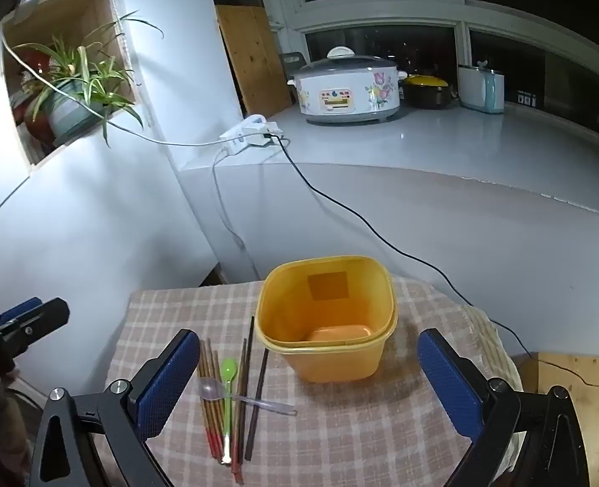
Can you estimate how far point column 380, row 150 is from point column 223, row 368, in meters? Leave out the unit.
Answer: 0.440
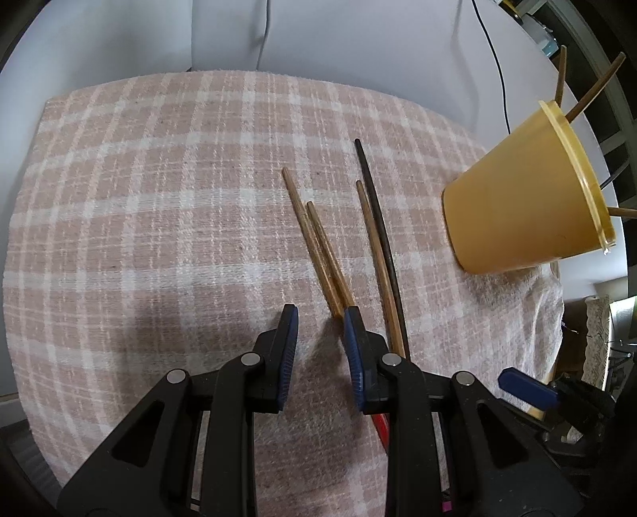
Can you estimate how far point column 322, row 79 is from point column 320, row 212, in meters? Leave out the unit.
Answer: 0.297
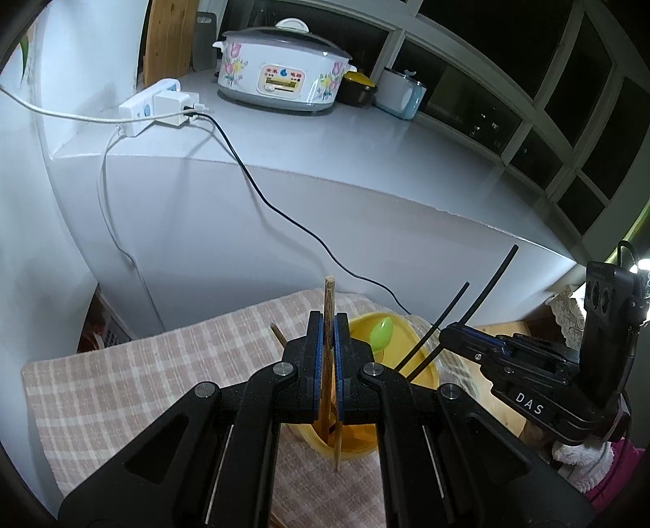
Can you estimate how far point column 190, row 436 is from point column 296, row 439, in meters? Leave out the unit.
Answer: 0.271
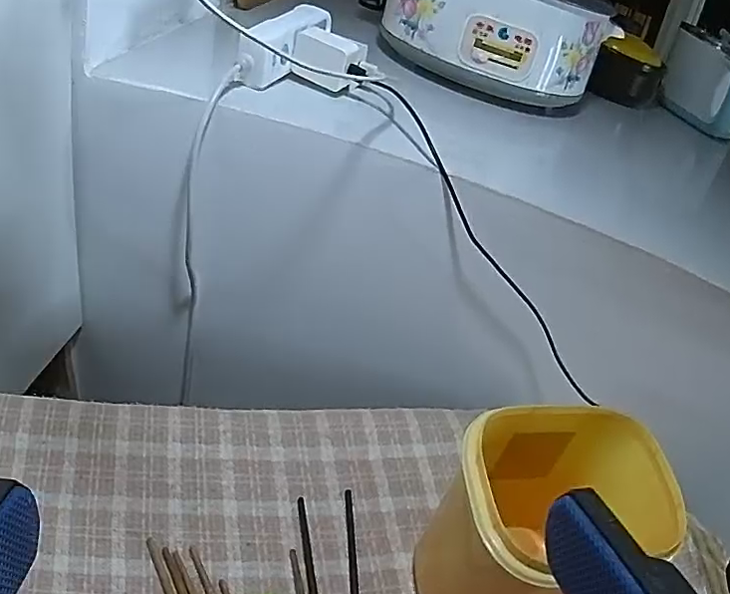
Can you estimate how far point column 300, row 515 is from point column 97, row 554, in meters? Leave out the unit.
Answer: 0.146
